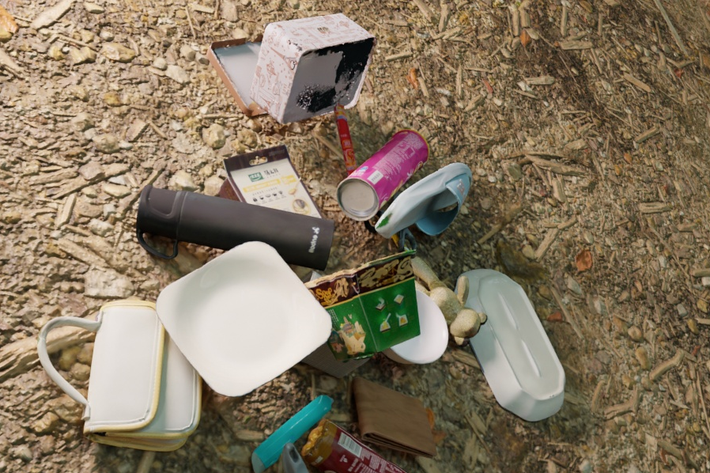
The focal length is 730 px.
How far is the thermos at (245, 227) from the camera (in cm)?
93.1
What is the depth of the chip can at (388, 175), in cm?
113.3
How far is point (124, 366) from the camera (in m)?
0.775
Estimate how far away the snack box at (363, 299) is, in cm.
88.1
